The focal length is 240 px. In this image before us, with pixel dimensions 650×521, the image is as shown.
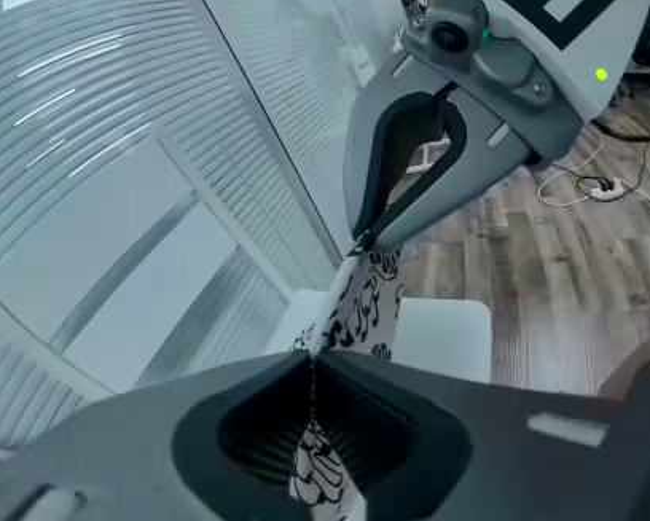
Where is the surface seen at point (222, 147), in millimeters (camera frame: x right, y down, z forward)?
(-235, -259, 483)

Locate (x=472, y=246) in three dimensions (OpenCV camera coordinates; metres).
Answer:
(0.644, -0.052, 0.970)

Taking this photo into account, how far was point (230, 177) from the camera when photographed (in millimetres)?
516

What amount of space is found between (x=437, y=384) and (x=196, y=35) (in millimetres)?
708

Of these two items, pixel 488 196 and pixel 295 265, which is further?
pixel 488 196

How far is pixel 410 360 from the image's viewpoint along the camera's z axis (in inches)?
13.72

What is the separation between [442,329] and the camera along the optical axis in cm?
36.6

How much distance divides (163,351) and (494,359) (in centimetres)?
89.6

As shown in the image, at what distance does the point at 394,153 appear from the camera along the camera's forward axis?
5.77 inches

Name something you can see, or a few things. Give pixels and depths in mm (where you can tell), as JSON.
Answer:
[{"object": "chair seat", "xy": [448, 336], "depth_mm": 355}, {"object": "blinded glass wall", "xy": [34, 72]}, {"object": "cushion", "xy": [362, 308]}]

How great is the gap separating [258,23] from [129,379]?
3.058 ft

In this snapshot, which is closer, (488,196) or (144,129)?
(144,129)

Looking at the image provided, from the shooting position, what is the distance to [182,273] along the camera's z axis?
1.127ft

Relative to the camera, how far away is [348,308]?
0.447 feet

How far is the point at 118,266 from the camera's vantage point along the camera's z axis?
26.4 cm

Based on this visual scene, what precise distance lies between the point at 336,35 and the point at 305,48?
425 mm

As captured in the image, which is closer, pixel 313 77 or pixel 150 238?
pixel 150 238

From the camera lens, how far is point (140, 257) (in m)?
0.293
